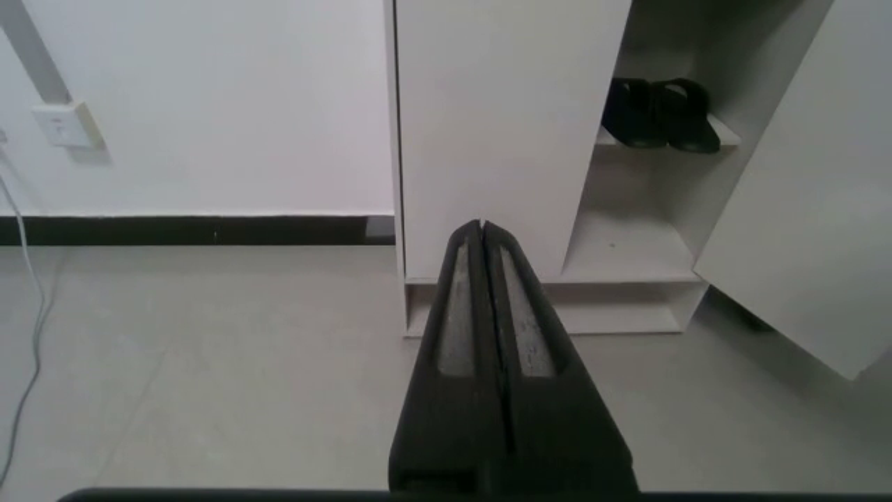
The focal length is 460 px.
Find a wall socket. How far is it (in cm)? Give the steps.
Position in the image: (67, 126)
Opposite edges: (67, 103), (67, 147)
Size in pixels = 147 - 103 = 44 px
True size ≈ 7.1 cm
Depth = focal length * true size / size in pixels = 460 * 7.1 / 44 = 74.2 cm
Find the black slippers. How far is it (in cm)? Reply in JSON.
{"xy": [662, 113], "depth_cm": 60.2}
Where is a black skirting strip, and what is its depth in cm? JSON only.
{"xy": [194, 227], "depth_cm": 84.1}
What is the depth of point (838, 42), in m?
0.44
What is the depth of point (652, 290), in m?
0.79
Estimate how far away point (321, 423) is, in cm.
61.5
